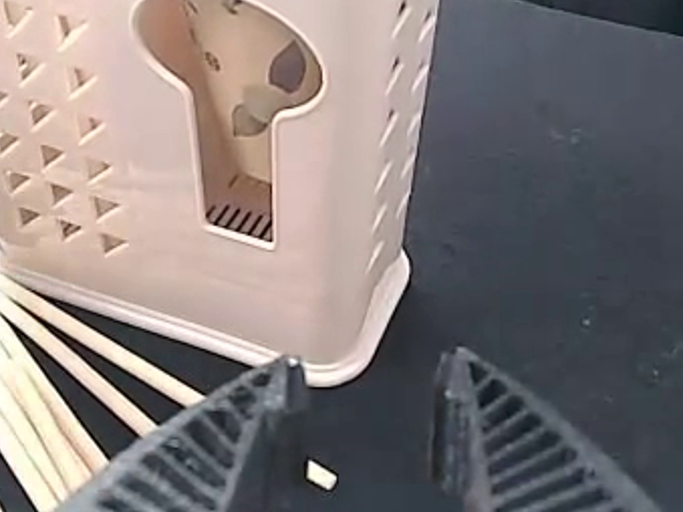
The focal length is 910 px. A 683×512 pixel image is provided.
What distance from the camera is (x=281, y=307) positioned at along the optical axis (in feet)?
0.937

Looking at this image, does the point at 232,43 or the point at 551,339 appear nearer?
the point at 232,43

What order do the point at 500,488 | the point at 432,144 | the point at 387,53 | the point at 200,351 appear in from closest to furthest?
the point at 500,488, the point at 387,53, the point at 200,351, the point at 432,144

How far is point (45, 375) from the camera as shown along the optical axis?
294 mm

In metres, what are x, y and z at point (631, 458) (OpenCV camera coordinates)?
(0.088, 0.061, 0.280)

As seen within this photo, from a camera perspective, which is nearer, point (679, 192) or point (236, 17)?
point (236, 17)

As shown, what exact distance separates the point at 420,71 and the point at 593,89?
198 millimetres

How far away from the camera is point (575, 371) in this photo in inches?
11.67

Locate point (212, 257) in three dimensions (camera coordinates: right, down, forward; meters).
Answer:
(-0.039, 0.000, 0.278)

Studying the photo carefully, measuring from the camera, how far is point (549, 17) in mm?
460

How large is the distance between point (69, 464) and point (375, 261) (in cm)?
10.7

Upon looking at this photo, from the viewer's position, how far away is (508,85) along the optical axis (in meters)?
0.419

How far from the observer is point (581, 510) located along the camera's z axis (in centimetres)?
9.7

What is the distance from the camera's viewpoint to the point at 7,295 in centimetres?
31.3

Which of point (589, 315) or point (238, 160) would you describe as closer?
point (238, 160)

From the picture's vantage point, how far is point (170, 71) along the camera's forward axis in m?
0.237

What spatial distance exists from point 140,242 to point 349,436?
0.286ft

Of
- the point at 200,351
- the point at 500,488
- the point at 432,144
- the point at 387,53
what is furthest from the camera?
the point at 432,144

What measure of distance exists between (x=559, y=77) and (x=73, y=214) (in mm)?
242

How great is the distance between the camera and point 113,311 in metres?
0.309

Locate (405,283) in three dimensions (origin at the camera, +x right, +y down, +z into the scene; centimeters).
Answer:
(2.3, 1.0, 32.9)

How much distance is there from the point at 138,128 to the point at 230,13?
0.159ft

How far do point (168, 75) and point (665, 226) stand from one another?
21.5 cm
